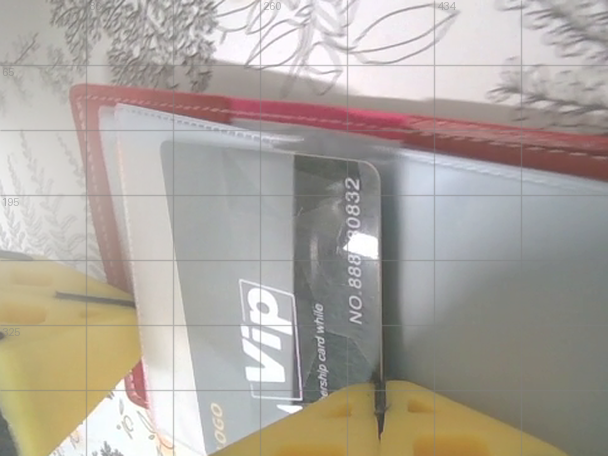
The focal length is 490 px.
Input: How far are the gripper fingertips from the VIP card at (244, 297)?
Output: Distance from the claw tips to the VIP card at (244, 297) is estimated at 0.036 meters.
